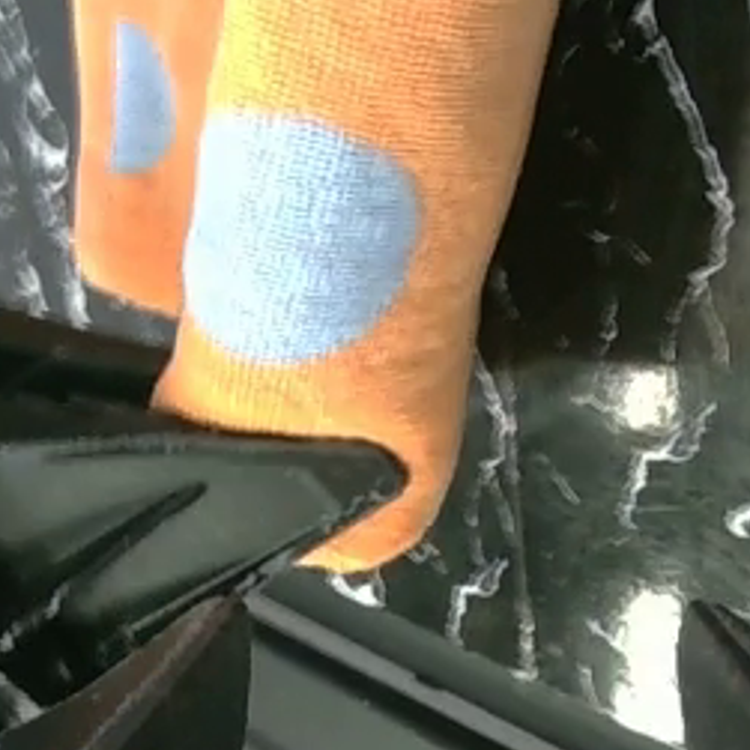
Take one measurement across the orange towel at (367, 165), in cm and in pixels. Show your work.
Real size ≈ 5.0 cm
Endpoints: (200, 138), (512, 190)
Size in pixels = √((512 − 200)² + (190 − 138)²) = 316 px
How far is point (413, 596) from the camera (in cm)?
34.9
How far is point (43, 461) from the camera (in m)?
0.195
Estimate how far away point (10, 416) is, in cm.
19.8
